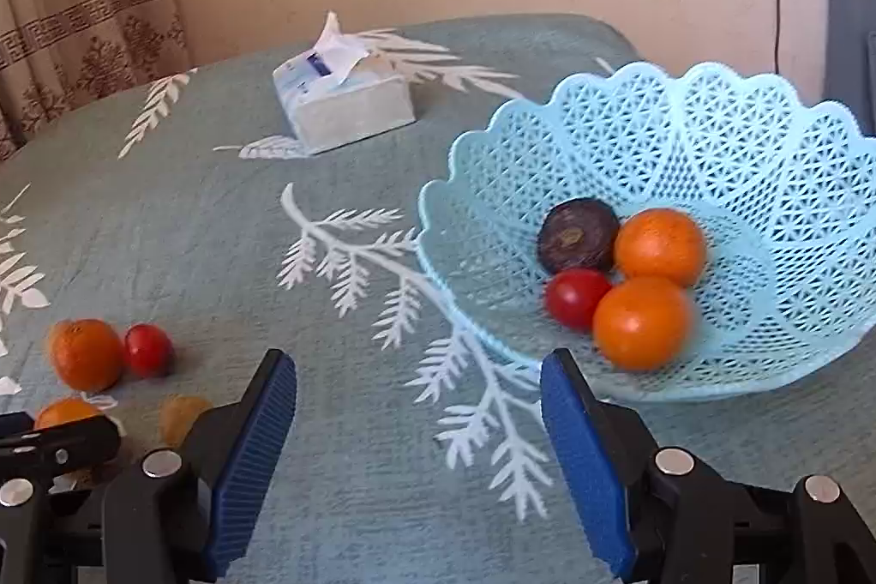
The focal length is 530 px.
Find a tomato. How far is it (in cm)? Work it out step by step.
Pixel: (576, 298)
Edges: (560, 324), (586, 268)
Span in pixels = sqrt((586 - 560)^2 + (324 - 268)^2) = 62 px
Real span: about 2.5 cm
Depth = focal length * real span / span in pixels = 530 * 2.5 / 62 = 21.4 cm
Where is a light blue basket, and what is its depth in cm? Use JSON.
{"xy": [789, 182], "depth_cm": 21.5}
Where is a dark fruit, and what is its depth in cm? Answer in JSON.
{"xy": [579, 233], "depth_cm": 22.7}
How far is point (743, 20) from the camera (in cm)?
108.1
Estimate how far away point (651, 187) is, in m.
0.268
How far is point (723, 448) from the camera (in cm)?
15.1
